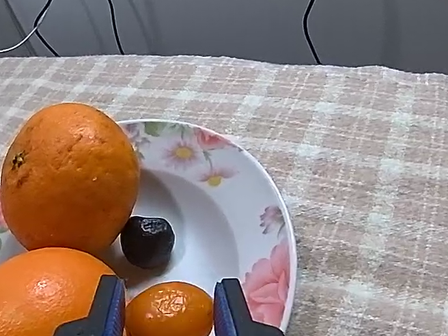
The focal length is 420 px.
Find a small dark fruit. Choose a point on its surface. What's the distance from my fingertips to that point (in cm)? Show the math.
Where the fingertips would meet: at (168, 299), depth ≈ 12.9 cm
Small dark fruit: at (148, 240), depth ≈ 19.3 cm
Ahead = object depth − fingertip depth = 19.3 − 12.9 = 6.4 cm
Right of the fingertips ≈ -0.9 cm
Down from the fingertips ≈ -1.0 cm
Straight-line distance = √(ahead² + right² + down²) = √(6.4² + (-0.9)² + (-1.0)²) = 6.5 cm
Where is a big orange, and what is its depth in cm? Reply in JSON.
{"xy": [68, 185], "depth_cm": 16.7}
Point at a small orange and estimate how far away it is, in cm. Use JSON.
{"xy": [167, 320], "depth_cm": 11.9}
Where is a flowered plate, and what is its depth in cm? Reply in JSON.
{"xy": [224, 206], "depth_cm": 19.4}
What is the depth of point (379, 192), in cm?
19.7
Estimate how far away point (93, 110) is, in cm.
18.8
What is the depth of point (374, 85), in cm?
24.8
